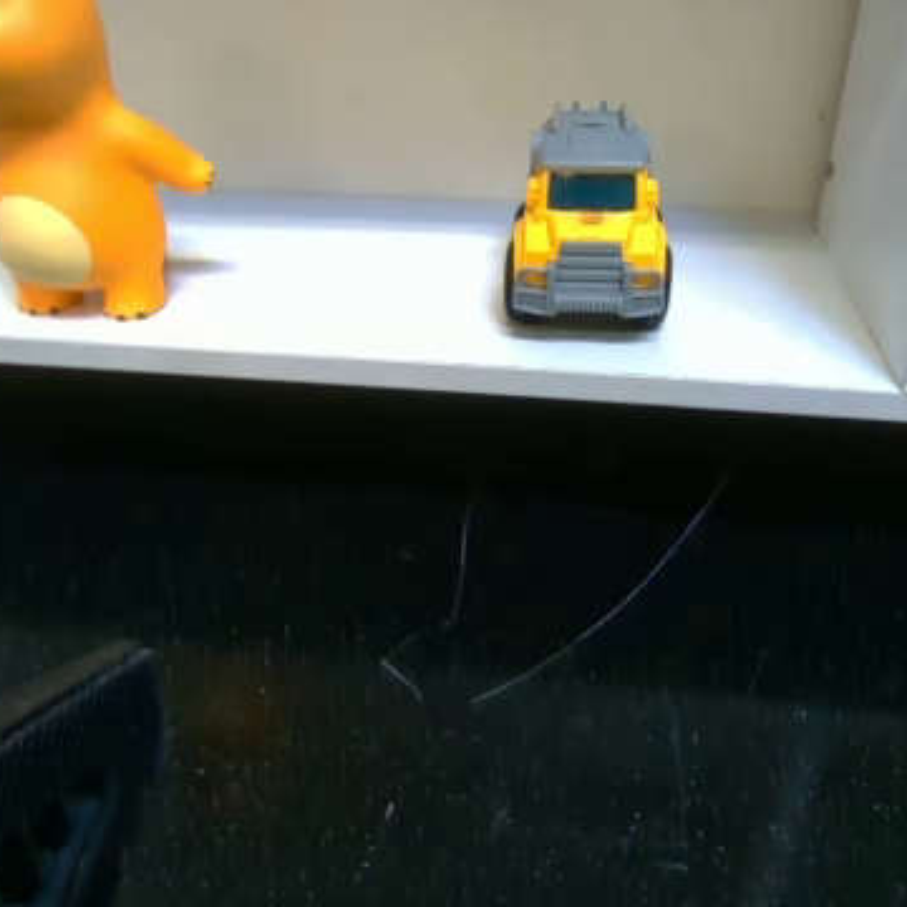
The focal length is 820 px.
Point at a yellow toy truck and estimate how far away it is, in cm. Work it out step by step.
Pixel: (590, 253)
Edge pixels: (517, 211), (661, 216)
Apparent span = sqrt((661 - 517)**2 + (216 - 211)**2) = 144 px
True span ~ 5.2 cm
Depth = focal length * true span / apparent span = 820 * 5.2 / 144 = 29.6 cm
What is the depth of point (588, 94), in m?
0.421
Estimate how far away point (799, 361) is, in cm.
30.0
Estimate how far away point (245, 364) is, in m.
0.312
